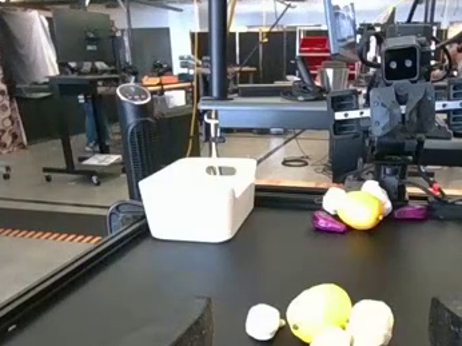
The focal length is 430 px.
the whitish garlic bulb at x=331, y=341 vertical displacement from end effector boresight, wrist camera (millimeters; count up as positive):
-150
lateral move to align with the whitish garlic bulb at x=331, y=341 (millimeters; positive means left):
-29
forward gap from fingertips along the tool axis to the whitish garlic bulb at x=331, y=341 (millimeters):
216
